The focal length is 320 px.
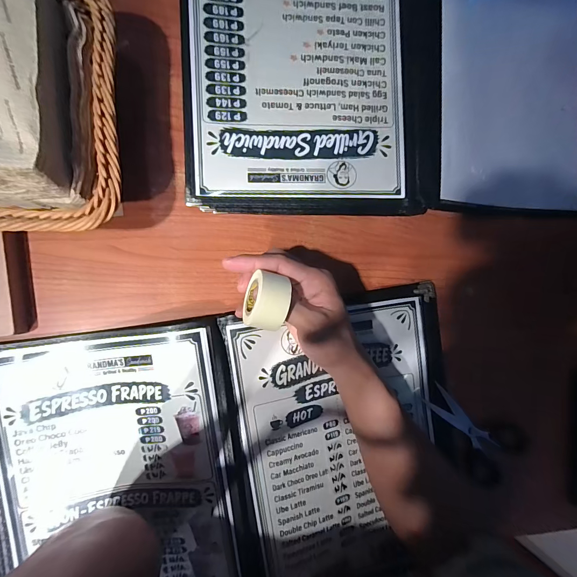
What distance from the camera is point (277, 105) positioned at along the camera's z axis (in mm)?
340

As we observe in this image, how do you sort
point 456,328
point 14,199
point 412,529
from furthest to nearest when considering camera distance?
1. point 456,328
2. point 412,529
3. point 14,199

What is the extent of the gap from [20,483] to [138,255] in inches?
9.61

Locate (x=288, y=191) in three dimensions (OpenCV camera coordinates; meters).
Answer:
(-0.001, -0.094, 0.331)

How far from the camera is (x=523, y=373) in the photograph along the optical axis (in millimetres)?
393

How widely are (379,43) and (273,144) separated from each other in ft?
0.510

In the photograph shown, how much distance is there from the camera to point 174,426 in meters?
0.299

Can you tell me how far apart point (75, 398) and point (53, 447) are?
49mm

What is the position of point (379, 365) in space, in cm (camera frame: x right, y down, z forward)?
(10.1, 8.7, 35.3)

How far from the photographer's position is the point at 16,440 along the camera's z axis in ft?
0.950

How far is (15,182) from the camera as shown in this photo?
236mm

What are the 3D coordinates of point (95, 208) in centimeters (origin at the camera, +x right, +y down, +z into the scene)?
(-15.2, -6.2, 25.8)

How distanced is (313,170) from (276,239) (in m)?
0.078

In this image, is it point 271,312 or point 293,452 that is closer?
point 271,312

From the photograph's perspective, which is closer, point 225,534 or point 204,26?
point 225,534

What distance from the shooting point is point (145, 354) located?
0.988 ft

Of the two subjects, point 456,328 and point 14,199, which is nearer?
point 14,199

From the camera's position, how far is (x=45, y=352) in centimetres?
30.4

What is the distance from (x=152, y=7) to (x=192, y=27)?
0.052 metres

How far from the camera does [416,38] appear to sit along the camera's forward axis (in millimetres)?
357

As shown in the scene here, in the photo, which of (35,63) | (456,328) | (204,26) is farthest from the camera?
(456,328)

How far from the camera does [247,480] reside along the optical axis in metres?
0.310

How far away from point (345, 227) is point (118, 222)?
0.234 m
